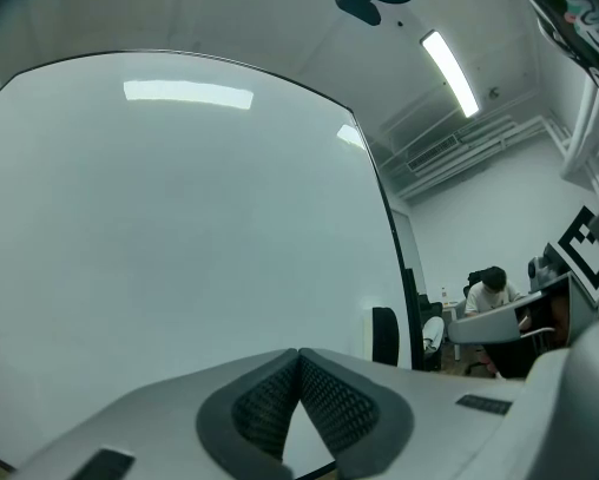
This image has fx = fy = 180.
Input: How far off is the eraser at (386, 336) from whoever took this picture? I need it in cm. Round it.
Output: 22 cm from the camera.
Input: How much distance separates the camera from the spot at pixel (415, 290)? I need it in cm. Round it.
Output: It's about 34 cm away.
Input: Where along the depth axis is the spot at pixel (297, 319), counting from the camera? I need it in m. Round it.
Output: Estimated at 0.21 m.
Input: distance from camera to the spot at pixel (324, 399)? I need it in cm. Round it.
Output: It's roughly 7 cm from the lens.
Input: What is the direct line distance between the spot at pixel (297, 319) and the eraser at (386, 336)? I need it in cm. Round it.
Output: ~14 cm
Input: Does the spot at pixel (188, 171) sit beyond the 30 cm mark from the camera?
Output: no
